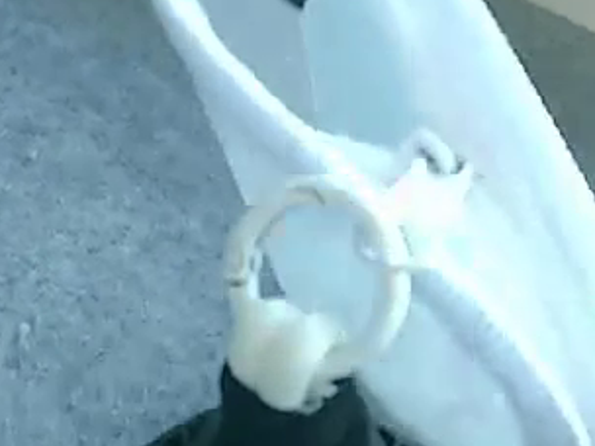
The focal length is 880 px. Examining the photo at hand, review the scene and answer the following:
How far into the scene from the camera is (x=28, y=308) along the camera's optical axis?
13.93 inches

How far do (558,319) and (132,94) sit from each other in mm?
379

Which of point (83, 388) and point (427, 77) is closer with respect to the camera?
point (427, 77)

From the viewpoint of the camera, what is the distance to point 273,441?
11.0 centimetres

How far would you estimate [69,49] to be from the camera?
0.50 m

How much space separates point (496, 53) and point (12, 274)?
0.925 ft

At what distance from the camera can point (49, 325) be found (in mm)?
347

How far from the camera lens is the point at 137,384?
1.071ft

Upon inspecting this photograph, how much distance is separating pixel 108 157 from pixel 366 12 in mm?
309

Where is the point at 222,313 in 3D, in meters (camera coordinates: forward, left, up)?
(0.355, 0.030, -0.037)

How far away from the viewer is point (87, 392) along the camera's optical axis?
12.72 inches

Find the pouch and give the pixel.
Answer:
[474,190]

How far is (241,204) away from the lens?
1.341ft

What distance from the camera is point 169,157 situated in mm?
432

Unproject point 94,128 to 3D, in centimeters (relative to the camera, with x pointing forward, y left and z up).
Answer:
(44.8, 10.1, 4.7)

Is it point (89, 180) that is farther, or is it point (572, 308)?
point (89, 180)

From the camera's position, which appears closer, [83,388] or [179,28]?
[179,28]
